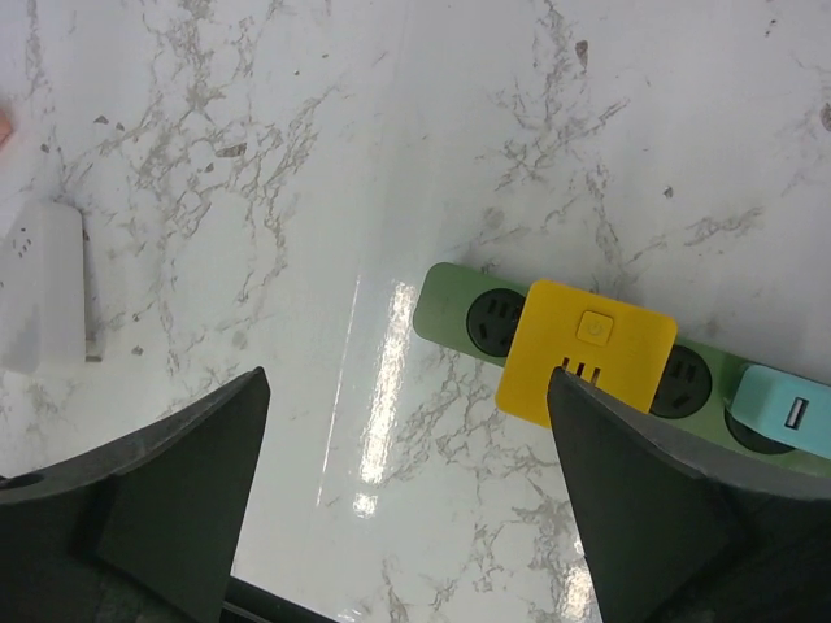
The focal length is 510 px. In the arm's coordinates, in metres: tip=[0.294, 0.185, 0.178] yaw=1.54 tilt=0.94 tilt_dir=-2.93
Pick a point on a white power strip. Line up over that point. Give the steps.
White power strip: pixel (42, 249)
Spot straight below the gripper: (485, 358)
Error right in the image: about -0.318 m
Error up in the image: about 0.076 m
Image right, in the arm's axes = (cos(yaw), sin(yaw)) = (cos(1.54), sin(1.54)) = (0.031, 1.000)
Image up, in the arm's axes = (-sin(yaw), cos(yaw)) = (-1.000, 0.031)
Move = error right * image right + error up * image up = -0.318 * (0.031, 1.000) + 0.076 * (-1.000, 0.031) = (-0.086, -0.316) m
New position = tip + move = (0.294, 0.185) + (-0.086, -0.316) = (0.208, -0.131) m
Distance to move = sqrt((-0.086)^2 + (-0.316)^2) = 0.327 m
Lined up to begin with (within 0.02 m)? 0.327 >= 0.02, so no
